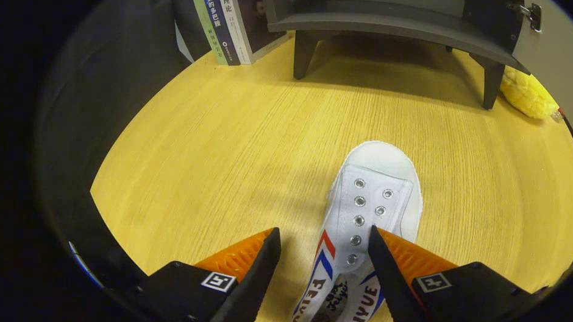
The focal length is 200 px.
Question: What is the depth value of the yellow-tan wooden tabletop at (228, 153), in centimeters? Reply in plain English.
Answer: The depth of the yellow-tan wooden tabletop at (228, 153) is 14.5cm.

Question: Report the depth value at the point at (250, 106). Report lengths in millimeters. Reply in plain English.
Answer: The camera sees the point at (250, 106) at a depth of 165mm.

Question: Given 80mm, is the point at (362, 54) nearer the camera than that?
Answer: No

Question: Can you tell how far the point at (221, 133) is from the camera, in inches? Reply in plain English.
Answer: The depth of the point at (221, 133) is 6.2in.

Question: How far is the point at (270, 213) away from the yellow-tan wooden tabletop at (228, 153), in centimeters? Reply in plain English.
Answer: In the real scene, the point at (270, 213) and the yellow-tan wooden tabletop at (228, 153) are separated by 6.2cm, point to point.

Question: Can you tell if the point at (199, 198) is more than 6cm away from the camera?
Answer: Yes

